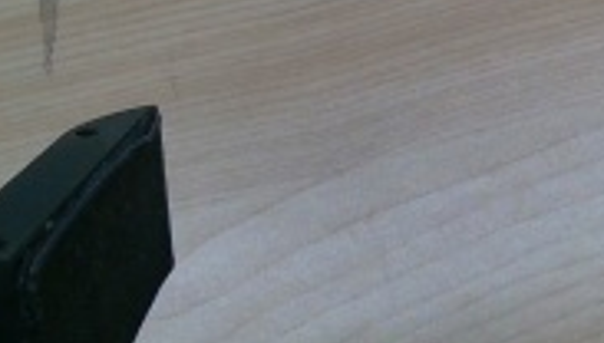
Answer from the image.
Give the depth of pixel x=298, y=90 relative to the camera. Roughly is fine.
About 7 inches
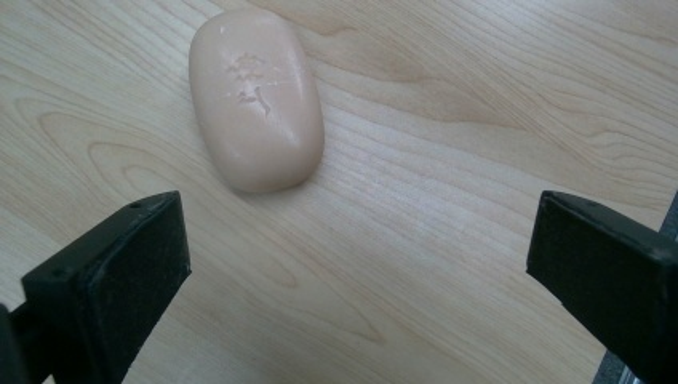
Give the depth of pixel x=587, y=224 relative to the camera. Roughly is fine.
About 3 inches
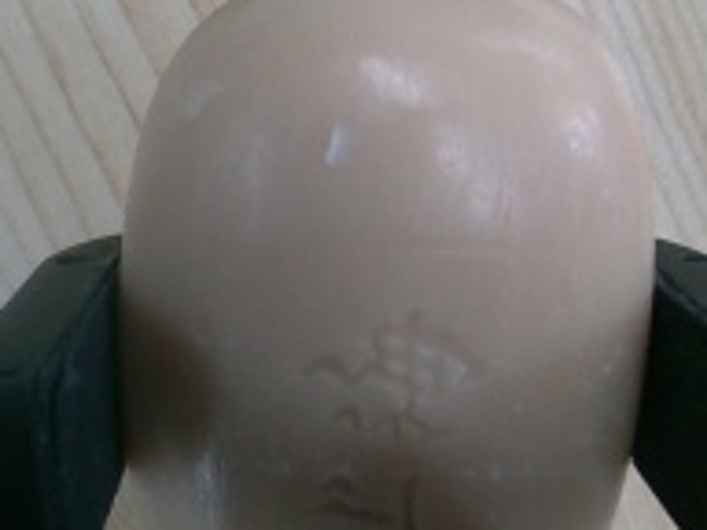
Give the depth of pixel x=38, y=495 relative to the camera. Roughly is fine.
About 3 inches
